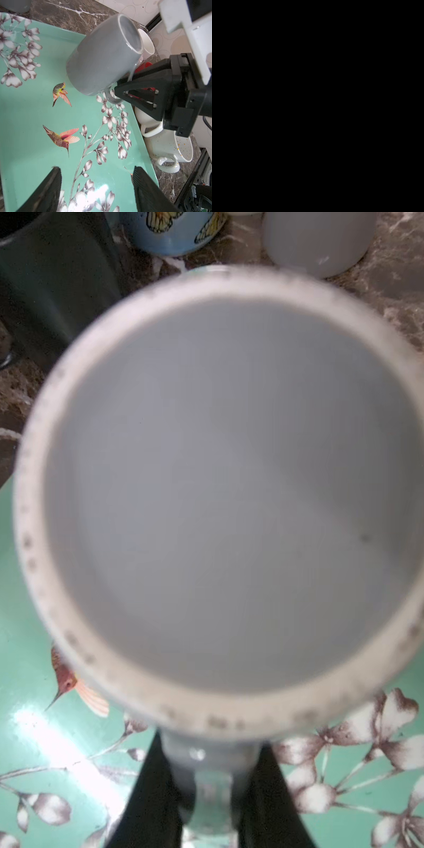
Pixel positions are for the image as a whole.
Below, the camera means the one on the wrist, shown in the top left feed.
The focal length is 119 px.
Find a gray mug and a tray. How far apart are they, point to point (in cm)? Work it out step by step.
Gray mug: at (100, 56), depth ≈ 15.5 cm
Tray: at (21, 119), depth ≈ 19.4 cm
Gap in the image plane ≈ 15.1 cm
Depth gap = 19.4 - 15.5 = 3.9 cm
Distance = sqrt(gap in the image plane^2 + depth gap^2) = sqrt(15.1^2 + 3.9^2) = 15.6 cm
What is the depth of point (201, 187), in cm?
40.0
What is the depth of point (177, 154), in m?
0.278
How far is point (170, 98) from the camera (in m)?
0.145
